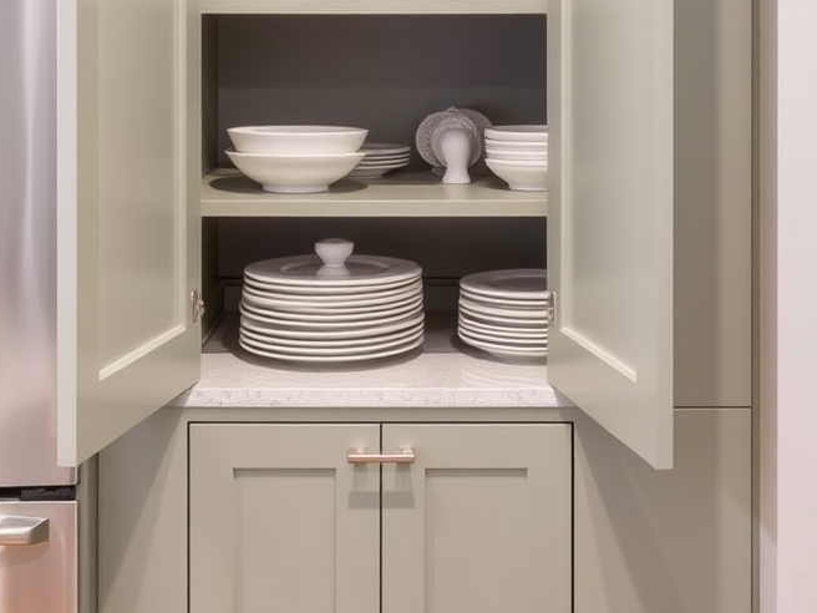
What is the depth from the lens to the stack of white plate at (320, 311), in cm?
224.8
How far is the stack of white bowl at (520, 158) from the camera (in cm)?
228.7
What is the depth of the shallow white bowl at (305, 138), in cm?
226.8
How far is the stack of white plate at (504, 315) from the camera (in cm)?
229.1
